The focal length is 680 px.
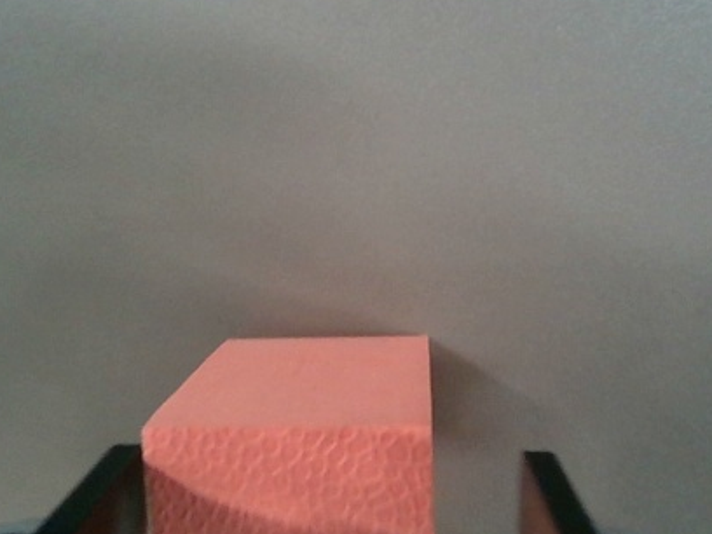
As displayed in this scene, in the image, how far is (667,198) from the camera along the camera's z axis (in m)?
0.17

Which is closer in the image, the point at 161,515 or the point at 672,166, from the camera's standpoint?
the point at 161,515

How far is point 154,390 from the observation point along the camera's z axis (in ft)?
0.68

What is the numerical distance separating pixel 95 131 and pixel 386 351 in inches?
3.85

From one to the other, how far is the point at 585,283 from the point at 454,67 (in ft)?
0.22

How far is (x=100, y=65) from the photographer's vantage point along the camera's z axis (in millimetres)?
176

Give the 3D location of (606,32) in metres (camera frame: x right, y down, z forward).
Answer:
(0.060, -0.056, 0.157)

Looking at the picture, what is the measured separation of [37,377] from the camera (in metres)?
0.21

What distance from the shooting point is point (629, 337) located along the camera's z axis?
18.0 centimetres

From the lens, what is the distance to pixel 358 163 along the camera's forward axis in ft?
0.58

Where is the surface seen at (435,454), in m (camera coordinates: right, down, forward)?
(0.023, 0.055, 0.200)

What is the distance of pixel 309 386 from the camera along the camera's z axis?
0.15m

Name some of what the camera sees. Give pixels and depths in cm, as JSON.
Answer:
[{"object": "orange block", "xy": [294, 487], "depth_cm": 13.1}]

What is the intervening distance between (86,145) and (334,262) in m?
0.07

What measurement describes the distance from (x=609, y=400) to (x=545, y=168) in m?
0.07

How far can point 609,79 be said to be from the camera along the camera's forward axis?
161 millimetres

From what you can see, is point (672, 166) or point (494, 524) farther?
point (494, 524)

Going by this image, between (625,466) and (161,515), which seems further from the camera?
(625,466)
